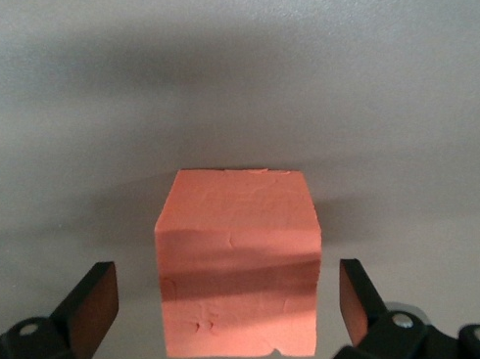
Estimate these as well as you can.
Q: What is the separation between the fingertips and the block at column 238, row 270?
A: 3 cm
